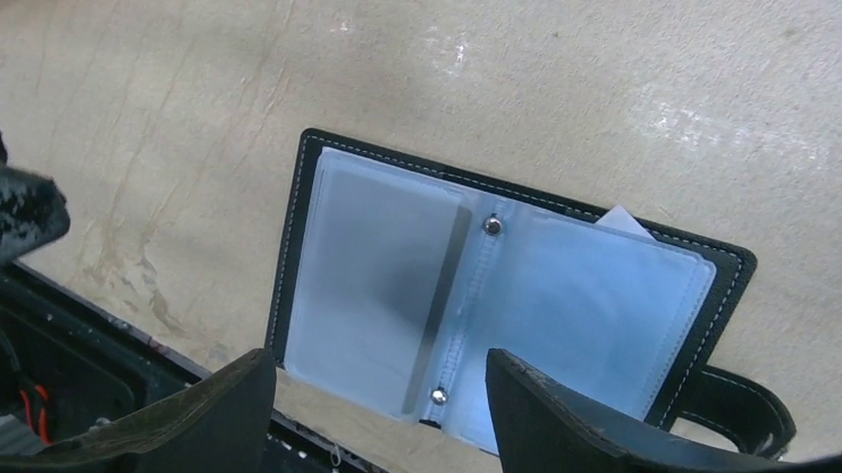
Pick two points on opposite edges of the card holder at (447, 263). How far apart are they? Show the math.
True span: about 16.0 cm
Opposite edges: (280, 256), (704, 374)
Apparent span = sqrt((704 - 280)^2 + (374 - 256)^2) = 440 px
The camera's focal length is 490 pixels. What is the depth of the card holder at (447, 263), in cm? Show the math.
Distance from the camera = focal length * true span / apparent span = 490 * 16.0 / 440 = 17.8 cm
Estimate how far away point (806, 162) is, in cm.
14.0
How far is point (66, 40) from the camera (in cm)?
21.8
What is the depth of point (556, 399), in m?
0.10
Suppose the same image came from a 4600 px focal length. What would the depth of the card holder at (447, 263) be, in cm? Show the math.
Distance from the camera = focal length * true span / apparent span = 4600 * 16.0 / 440 = 167.3 cm
